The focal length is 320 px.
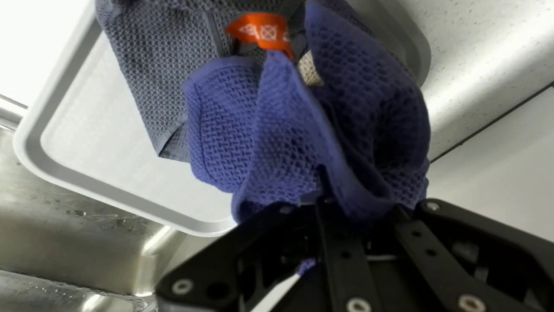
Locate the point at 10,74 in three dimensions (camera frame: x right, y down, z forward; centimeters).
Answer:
(-27.0, -7.7, 31.6)

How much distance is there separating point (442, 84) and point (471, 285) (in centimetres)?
34.5

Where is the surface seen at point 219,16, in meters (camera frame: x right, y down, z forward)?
(-0.051, -0.113, 0.263)

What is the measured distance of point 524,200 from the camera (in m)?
0.36

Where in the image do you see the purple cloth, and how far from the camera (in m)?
(281,143), 0.146 m

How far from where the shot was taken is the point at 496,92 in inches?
15.05

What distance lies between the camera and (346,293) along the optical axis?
7.3 cm

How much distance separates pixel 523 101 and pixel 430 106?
11.7 centimetres

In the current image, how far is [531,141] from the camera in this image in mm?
373

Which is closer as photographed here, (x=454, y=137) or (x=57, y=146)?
(x=57, y=146)

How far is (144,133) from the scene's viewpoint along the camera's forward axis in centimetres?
37.2

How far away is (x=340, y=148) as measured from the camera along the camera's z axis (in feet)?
0.40

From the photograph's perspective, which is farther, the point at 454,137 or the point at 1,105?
the point at 454,137

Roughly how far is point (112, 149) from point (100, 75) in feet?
0.33

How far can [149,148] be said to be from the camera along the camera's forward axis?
0.39m

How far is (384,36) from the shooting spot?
31.7cm

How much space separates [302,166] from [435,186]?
0.36m

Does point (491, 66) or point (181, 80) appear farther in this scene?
point (491, 66)
